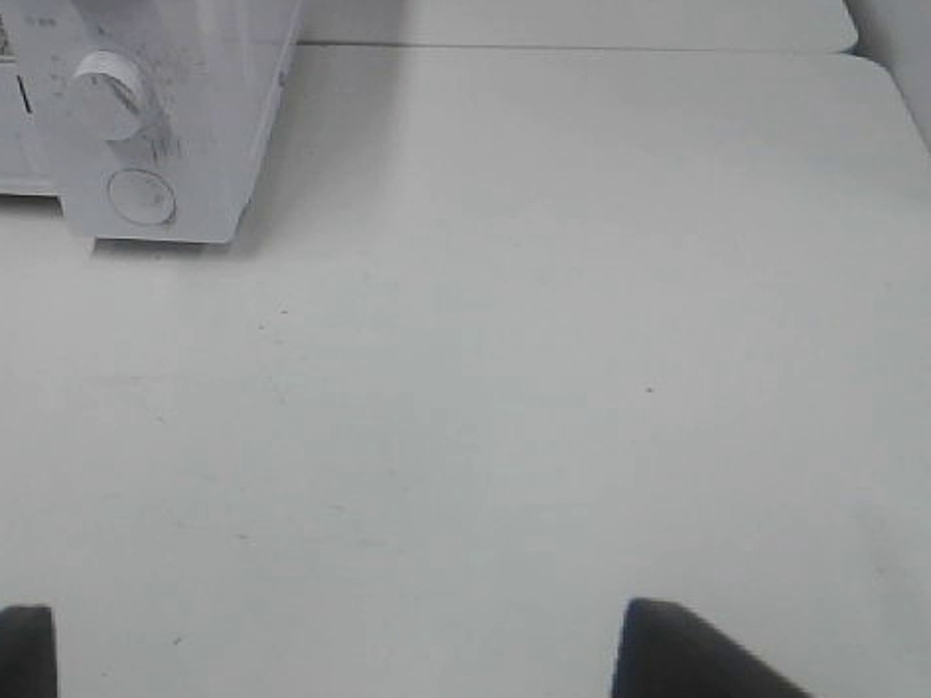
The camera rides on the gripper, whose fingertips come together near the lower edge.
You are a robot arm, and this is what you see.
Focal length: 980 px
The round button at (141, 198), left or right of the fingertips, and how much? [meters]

Left by 0.093 meters.

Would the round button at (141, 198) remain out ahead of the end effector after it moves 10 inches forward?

Yes.

